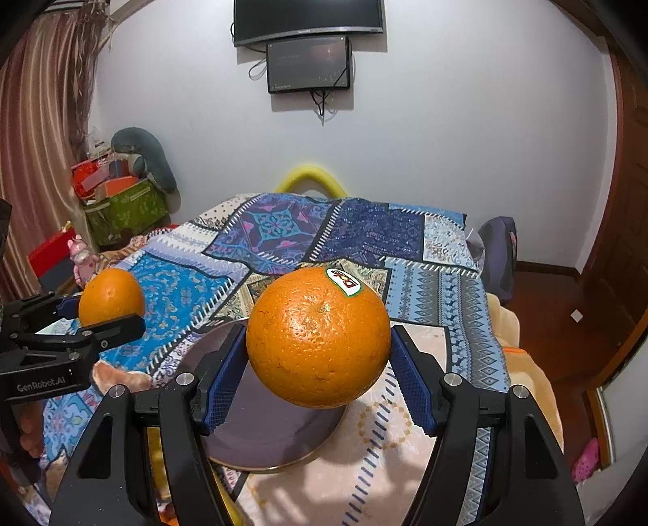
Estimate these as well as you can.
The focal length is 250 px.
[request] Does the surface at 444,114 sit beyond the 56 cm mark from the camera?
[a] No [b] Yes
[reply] b
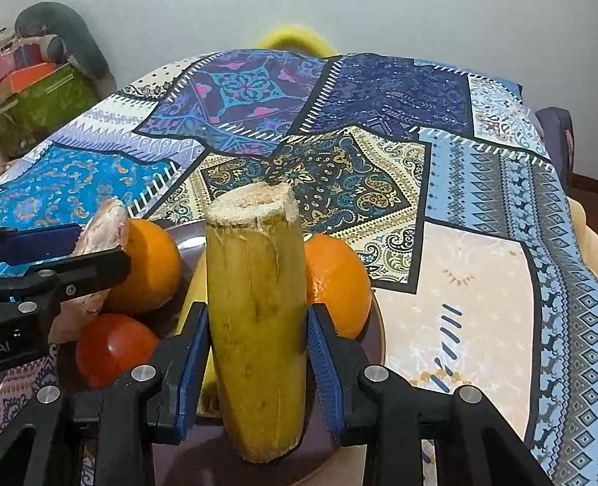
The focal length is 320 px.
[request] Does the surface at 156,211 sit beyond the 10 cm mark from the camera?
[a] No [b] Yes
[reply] b
